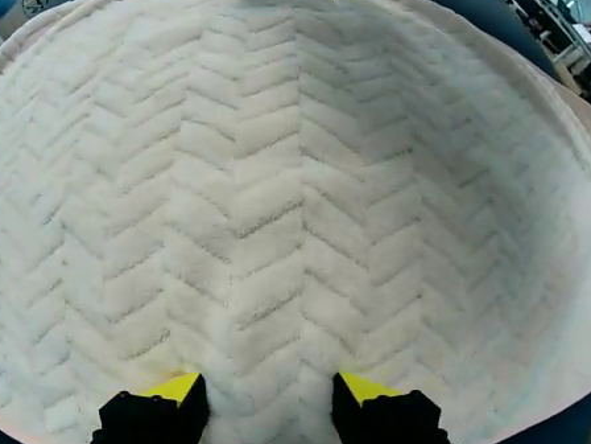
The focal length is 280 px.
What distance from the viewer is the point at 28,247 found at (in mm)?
82

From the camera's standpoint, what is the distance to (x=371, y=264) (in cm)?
10.5

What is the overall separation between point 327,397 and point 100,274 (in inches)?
3.96

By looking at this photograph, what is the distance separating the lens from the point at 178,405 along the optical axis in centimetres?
6.6

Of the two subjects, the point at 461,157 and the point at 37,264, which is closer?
the point at 37,264

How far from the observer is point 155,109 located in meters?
0.107

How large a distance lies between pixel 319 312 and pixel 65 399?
0.385 ft

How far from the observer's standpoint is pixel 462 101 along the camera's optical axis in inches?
5.59

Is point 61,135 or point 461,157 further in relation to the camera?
point 461,157

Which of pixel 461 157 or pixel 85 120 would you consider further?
pixel 461 157

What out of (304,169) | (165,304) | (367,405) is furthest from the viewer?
(304,169)

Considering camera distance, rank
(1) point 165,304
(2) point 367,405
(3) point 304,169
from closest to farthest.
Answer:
1. (2) point 367,405
2. (1) point 165,304
3. (3) point 304,169

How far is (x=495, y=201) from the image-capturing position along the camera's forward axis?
0.414 feet

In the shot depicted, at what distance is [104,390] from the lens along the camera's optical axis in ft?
0.250

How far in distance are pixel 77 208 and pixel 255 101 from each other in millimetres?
89

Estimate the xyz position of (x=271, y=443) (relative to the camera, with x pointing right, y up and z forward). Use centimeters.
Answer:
(-0.7, -8.4, 8.2)

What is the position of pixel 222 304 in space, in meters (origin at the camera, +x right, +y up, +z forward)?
(-0.026, -0.029, 0.093)

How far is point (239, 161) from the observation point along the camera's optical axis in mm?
107

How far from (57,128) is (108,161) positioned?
0.045m

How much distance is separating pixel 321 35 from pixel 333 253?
0.396ft

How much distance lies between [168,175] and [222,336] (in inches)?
2.57

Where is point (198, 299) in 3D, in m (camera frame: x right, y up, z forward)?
(-0.034, -0.027, 0.092)

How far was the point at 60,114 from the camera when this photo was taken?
0.324 ft
